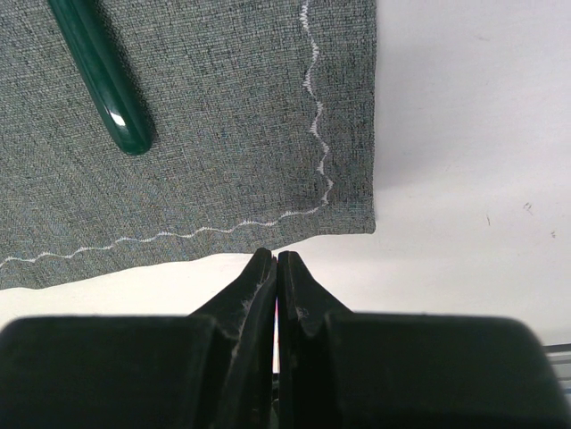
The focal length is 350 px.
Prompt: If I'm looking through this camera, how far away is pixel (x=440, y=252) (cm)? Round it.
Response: ~19 centimetres.

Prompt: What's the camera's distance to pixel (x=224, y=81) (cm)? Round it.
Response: ~13 centimetres.

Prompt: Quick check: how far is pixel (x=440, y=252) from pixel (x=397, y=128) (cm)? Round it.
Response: ~8 centimetres.

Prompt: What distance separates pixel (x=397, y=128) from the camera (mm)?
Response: ~146 millimetres.

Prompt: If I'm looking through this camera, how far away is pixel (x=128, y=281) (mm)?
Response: ~202 millimetres.

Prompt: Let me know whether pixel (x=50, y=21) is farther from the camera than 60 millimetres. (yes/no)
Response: Yes.

